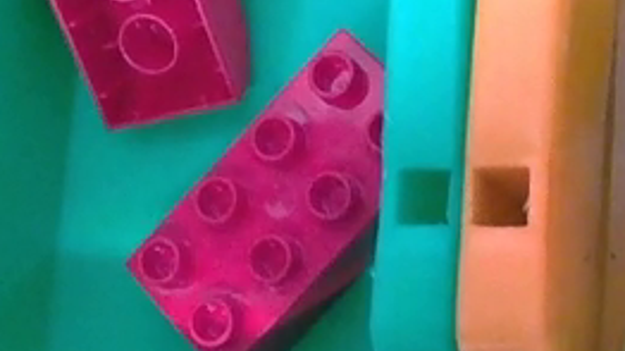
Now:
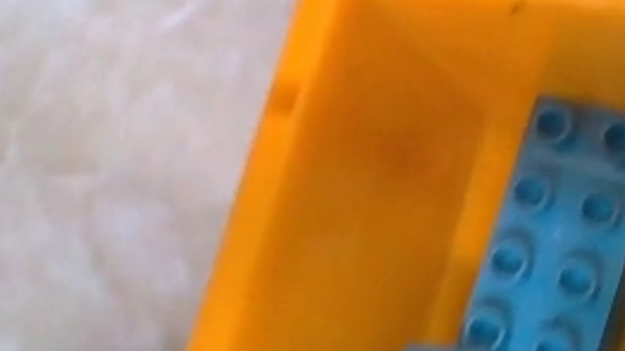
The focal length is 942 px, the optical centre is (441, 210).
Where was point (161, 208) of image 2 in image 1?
out of view
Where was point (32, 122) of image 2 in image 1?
out of view
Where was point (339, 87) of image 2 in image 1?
out of view
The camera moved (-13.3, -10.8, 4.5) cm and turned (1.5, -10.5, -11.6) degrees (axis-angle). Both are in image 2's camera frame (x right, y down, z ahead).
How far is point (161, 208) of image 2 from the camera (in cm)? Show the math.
In image 1: out of view, so can't triangulate
Depth by eye ≈ 28.2 cm
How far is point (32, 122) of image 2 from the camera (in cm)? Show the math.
In image 1: out of view, so can't triangulate
Depth by eye ≈ 31.2 cm
